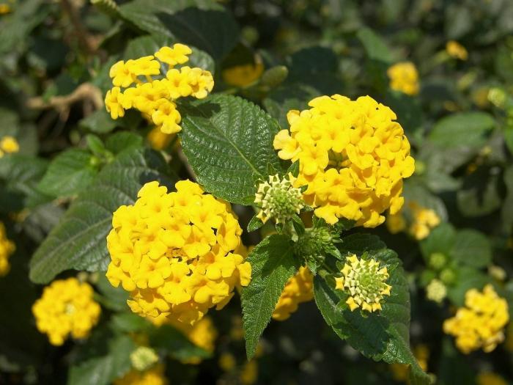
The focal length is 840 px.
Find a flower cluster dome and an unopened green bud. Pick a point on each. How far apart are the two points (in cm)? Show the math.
Flower cluster dome: at (176, 252), depth ≈ 21.5 cm
Unopened green bud: at (278, 199), depth ≈ 21.5 cm
Difference in the image plane ≈ 3.0 cm
Depth difference = 21.5 − 21.5 = 0.0 cm
Straight-line distance = √(difference in the image plane² + depth difference²) = √(3.0² + 0.0²) = 3.0 cm
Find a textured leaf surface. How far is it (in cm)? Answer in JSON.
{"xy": [381, 323], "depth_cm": 22.9}
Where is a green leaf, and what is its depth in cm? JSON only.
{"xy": [96, 215], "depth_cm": 25.2}
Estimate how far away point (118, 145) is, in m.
0.28
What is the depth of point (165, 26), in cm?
28.1
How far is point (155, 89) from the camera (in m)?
0.23
